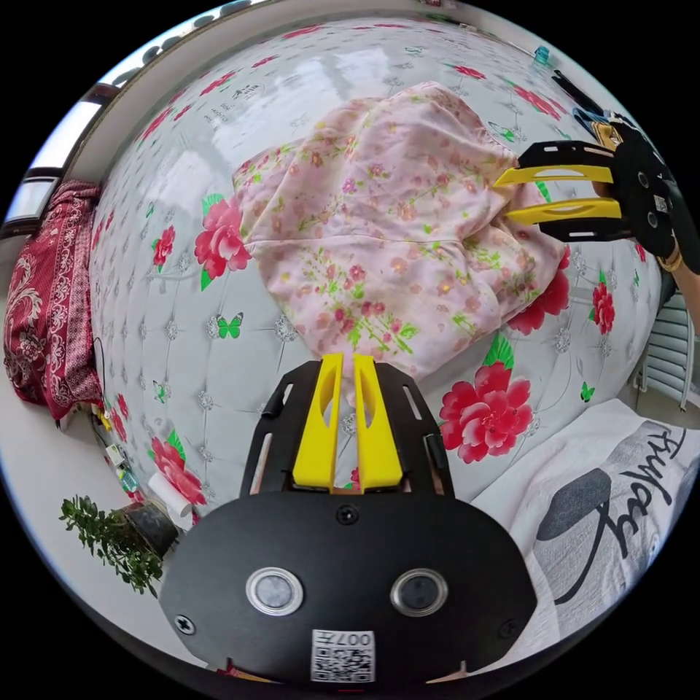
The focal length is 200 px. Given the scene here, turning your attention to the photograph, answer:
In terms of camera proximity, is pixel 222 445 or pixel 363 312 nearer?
pixel 363 312

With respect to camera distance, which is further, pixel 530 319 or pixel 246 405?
pixel 246 405

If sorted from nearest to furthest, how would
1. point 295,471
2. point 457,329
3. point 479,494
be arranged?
1. point 295,471
2. point 457,329
3. point 479,494

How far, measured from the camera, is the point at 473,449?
220 millimetres

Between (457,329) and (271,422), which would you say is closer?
(271,422)

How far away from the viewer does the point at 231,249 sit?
23.0 centimetres

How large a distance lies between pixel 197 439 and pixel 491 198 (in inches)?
20.92

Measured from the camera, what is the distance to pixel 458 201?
13.7 cm

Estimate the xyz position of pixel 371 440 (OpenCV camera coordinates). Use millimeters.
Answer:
(7, 32, 74)

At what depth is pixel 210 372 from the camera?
0.861ft

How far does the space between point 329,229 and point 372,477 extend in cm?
20.3

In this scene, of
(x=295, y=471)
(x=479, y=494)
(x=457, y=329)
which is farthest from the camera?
(x=479, y=494)

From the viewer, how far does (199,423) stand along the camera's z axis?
283mm

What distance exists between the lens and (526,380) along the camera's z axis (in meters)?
0.20

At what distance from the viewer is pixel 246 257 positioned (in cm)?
22.9

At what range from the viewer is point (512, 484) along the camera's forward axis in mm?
208

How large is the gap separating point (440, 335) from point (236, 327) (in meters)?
0.24

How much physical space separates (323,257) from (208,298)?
193mm

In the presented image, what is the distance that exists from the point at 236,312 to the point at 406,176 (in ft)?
0.82

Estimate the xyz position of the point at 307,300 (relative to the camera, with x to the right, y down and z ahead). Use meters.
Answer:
(-0.047, -0.056, 0.197)

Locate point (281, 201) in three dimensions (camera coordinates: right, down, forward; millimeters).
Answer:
(-73, -155, 163)

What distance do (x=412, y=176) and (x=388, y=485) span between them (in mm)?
222

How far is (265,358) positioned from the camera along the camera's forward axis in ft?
0.80
